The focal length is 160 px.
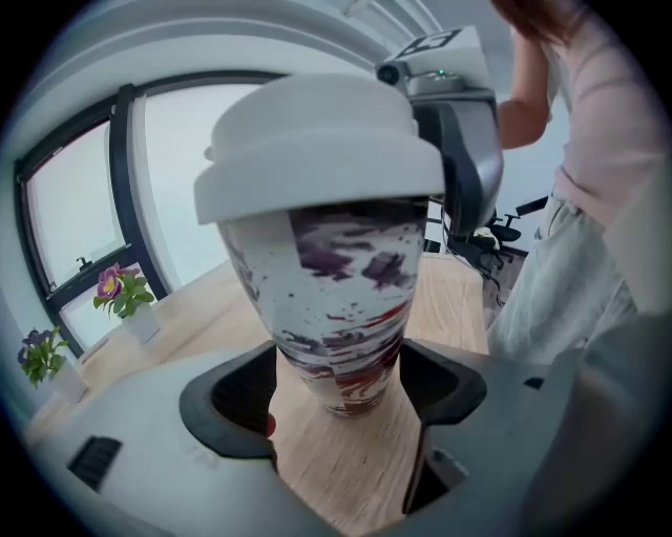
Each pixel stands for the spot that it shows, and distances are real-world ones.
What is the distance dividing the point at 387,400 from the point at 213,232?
3.397ft

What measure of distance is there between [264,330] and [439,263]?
0.392m

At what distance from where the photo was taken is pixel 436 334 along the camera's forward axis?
7.00 inches

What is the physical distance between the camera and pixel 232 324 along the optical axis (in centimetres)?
22.2

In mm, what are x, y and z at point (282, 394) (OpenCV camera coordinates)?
(-56, 129, 128)

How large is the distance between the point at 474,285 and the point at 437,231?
67.3 centimetres

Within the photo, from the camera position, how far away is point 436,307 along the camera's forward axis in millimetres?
221

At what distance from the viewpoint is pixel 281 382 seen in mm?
142

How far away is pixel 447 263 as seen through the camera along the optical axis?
343 mm

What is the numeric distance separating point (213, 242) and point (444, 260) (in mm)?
1070

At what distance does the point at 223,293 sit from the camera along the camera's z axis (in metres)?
0.318

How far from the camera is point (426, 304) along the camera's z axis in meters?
0.230

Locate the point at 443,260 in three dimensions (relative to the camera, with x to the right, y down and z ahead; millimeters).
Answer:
(266, -15, 359)

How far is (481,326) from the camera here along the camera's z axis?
17.0 centimetres

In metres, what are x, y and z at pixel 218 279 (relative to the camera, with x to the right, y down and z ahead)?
(-0.344, 0.038, 0.391)

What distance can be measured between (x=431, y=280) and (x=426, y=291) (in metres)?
0.041

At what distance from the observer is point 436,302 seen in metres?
0.232
